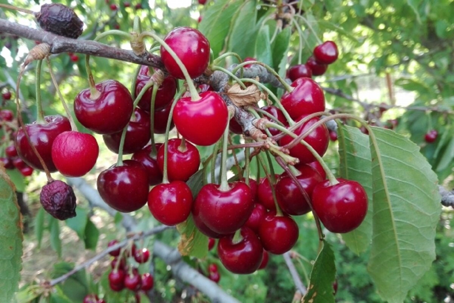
> Taking depth into account, what's the distance between the cherry at (224, 206) and the green leaf at (359, 174)?
(A) 5 centimetres
(B) 7 centimetres
(B)
> Taking depth into account, what's the distance between the brown dried fruit at (59, 20) and the cherry stem at (61, 97)?
(A) 1 centimetre
(B) 3 centimetres
(B)
> Taking depth into account, what's the distance between the surface at (425, 243) and the shiny cherry at (104, 107)?
(A) 14 centimetres
(B) 24 centimetres
(A)
> Taking depth into account, what's the distance between the surface at (261, 201) and the surface at (173, 179)?
(A) 7 centimetres
(B) 3 centimetres
(C) 4 centimetres
(C)
> Is the green leaf at (359, 174) more distant from the camera than 50 centimetres?
(A) No
(B) Yes
(A)
